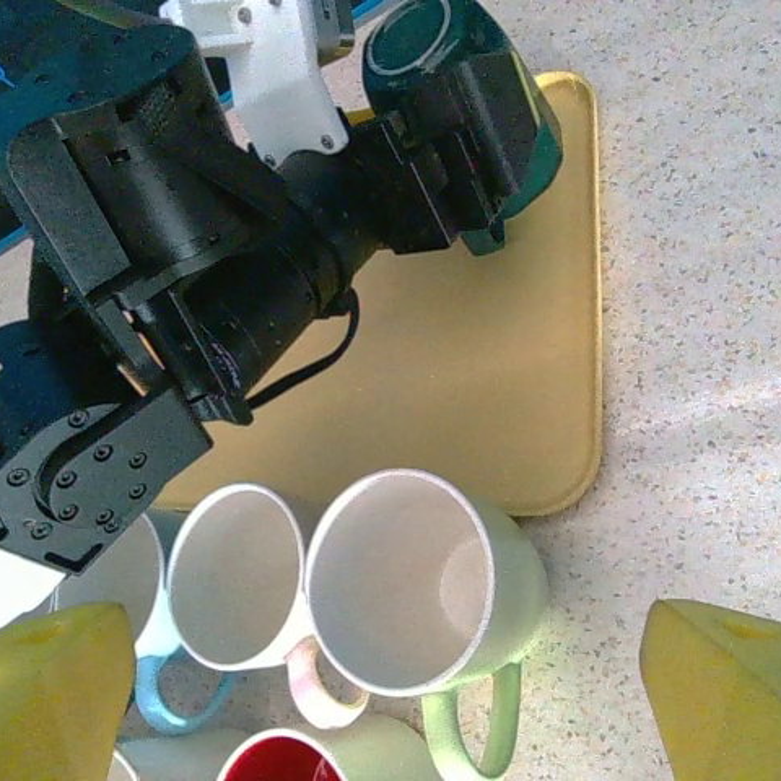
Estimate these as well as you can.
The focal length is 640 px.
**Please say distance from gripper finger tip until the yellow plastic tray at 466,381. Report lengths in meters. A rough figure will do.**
0.28 m.

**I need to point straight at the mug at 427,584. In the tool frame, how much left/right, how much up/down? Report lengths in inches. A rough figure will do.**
1 in to the right / 6 in down.

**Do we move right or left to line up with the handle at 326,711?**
Left.

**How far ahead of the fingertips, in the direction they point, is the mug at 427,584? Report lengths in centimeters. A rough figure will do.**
19 cm.

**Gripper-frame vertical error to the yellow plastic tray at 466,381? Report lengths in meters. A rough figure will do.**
0.08 m down.

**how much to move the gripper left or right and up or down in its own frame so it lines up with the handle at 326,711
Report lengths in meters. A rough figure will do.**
0.02 m to the left / 0.15 m down.

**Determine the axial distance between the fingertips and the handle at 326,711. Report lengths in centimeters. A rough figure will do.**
10 cm.

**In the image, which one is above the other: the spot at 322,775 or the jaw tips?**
The jaw tips.

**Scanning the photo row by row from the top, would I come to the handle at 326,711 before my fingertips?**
No.

